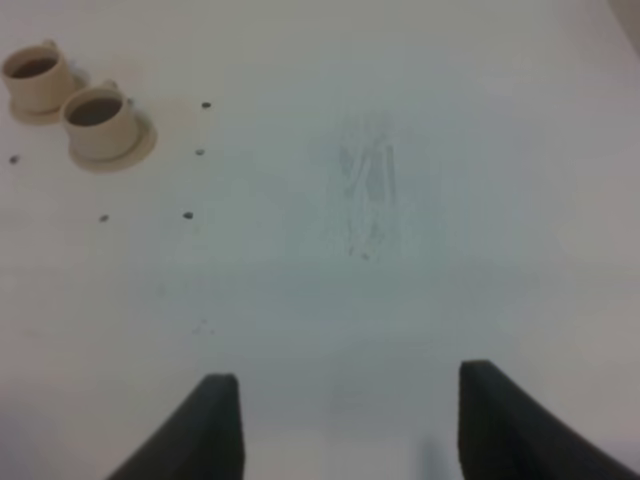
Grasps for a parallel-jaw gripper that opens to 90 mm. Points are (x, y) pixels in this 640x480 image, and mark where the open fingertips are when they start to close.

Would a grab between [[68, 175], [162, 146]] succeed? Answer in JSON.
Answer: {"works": false, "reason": "slips"}

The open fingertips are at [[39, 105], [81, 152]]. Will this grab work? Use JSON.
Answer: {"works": false, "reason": "finger_hits_object"}

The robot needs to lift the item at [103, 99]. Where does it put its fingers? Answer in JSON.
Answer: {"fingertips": [[58, 147], [148, 118]]}

